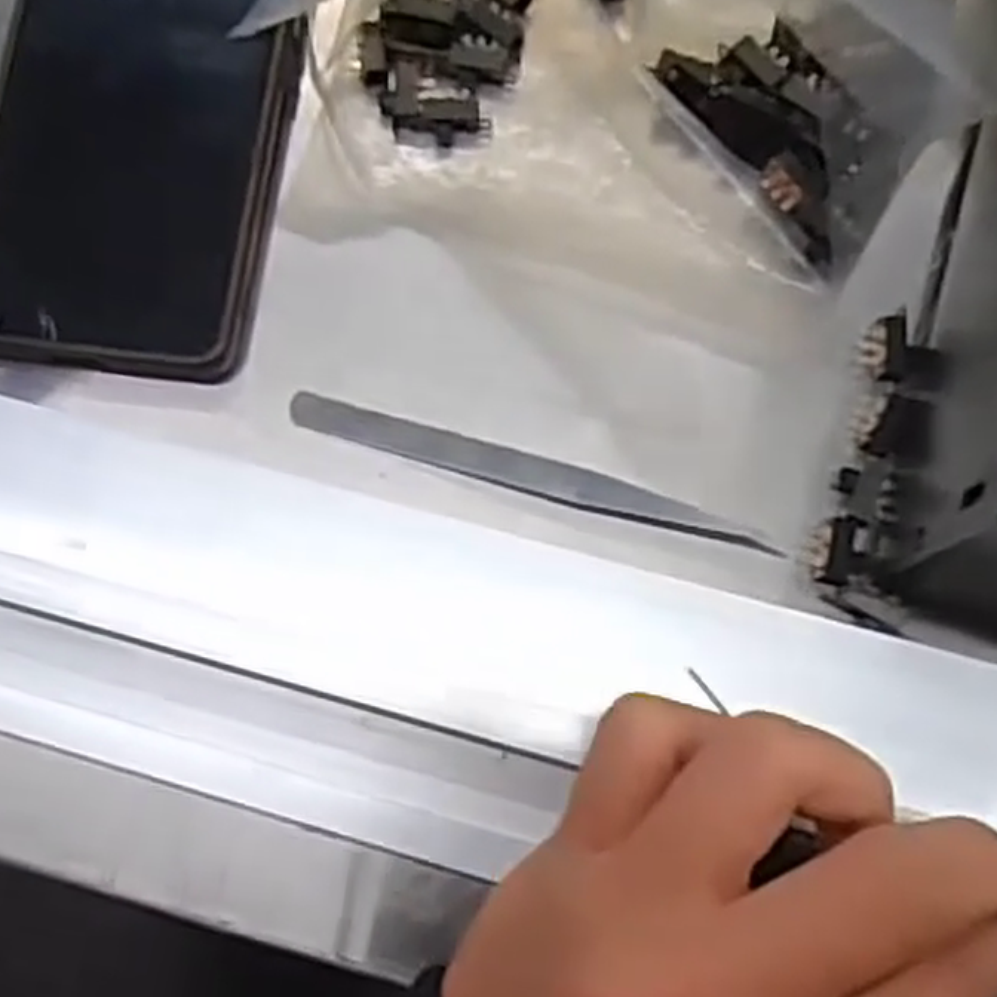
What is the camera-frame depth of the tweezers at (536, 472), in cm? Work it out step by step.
Edges: (288, 410), (771, 547)
Physical size parallel to the image plane ≈ 12.9 cm
Size in the image = √((771 - 288)² + (547 - 410)²) = 502 px
Focal length ≈ 1160 px
Depth = focal length · physical size / size in the image = 1160 · 12.9 / 502 = 29.8 cm
